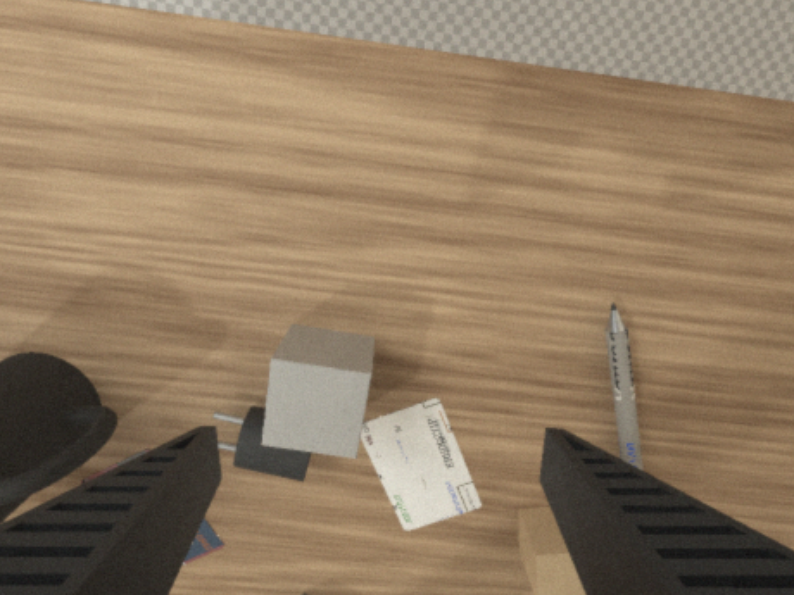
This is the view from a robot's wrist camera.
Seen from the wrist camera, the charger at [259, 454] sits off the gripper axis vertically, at 74 millimetres down.
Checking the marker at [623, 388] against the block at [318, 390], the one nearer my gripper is the block.
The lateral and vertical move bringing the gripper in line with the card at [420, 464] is 21 millimetres to the right and 101 millimetres down.
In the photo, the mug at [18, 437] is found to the left of the gripper.
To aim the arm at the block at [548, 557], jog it 94 millimetres to the right and 138 millimetres down.
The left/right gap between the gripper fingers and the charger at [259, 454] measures 70 millimetres to the left.
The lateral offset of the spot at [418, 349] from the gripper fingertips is 19 millimetres to the right.
